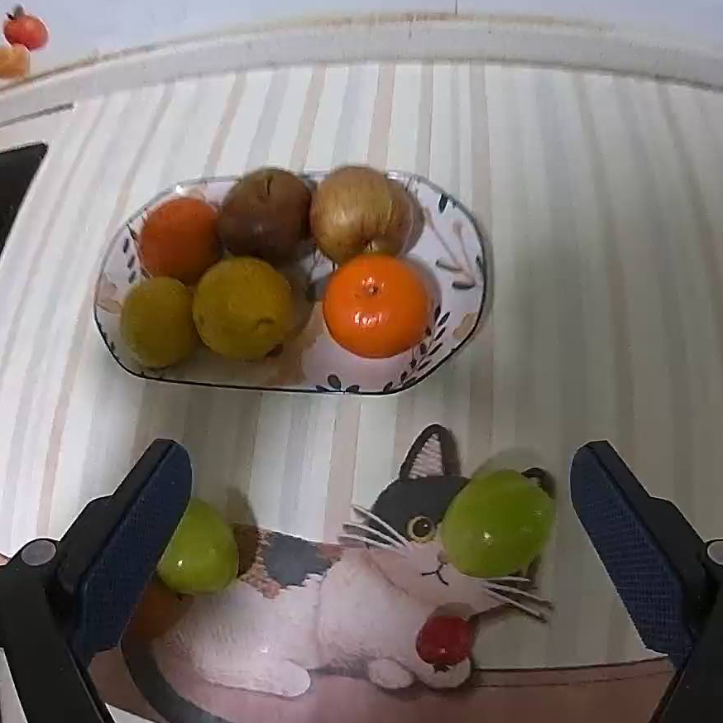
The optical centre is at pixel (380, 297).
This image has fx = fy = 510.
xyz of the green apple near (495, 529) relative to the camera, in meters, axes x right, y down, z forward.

(0.058, 0.112, 0.233)

